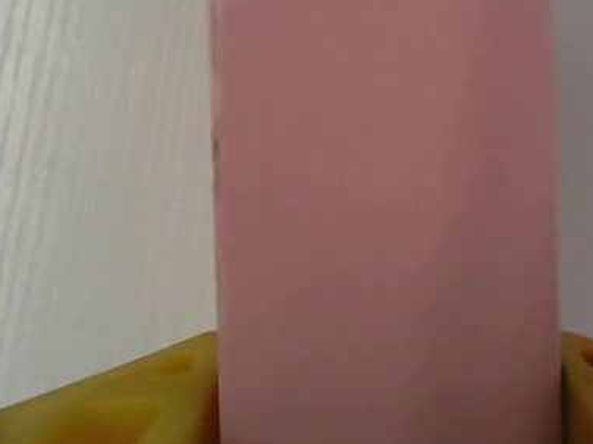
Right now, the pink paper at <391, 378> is 2.0 centimetres from the gripper tips.
